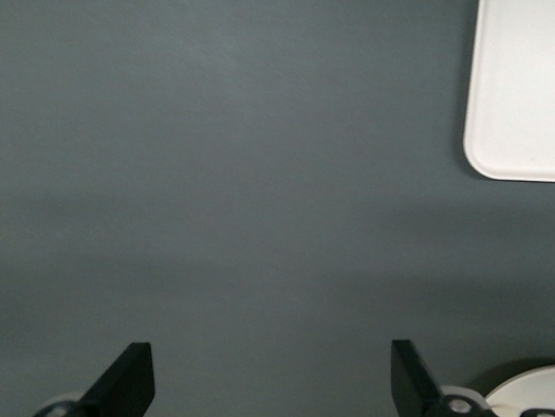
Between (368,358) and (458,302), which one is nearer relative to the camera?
(458,302)

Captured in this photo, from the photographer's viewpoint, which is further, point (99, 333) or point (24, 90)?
point (99, 333)

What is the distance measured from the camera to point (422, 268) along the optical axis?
402mm

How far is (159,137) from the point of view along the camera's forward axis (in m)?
0.429

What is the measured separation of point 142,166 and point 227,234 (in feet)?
0.377

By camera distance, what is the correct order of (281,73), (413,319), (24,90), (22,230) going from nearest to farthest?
(281,73)
(413,319)
(24,90)
(22,230)

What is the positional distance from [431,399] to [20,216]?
0.507 meters

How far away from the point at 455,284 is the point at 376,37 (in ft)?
0.814

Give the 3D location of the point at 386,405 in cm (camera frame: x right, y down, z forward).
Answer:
(12.1, 21.9, 44.4)

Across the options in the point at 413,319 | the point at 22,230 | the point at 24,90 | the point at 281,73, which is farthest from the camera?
the point at 22,230

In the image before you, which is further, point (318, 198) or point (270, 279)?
point (270, 279)

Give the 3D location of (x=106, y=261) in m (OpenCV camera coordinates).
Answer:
(-0.195, 0.061, 0.475)

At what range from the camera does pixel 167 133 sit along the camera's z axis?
42.6 cm

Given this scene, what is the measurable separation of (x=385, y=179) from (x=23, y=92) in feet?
1.279

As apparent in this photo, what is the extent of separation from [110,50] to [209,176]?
0.159 m

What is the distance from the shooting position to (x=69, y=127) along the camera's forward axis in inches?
17.59

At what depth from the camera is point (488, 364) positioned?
41.0 centimetres

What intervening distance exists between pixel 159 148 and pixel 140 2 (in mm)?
140

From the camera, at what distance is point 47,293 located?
50.3cm

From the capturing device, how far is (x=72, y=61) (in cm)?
43.0

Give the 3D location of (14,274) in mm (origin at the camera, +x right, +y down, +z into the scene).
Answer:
(-317, 80, 506)

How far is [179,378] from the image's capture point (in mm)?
492

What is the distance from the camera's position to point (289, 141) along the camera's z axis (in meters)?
0.402
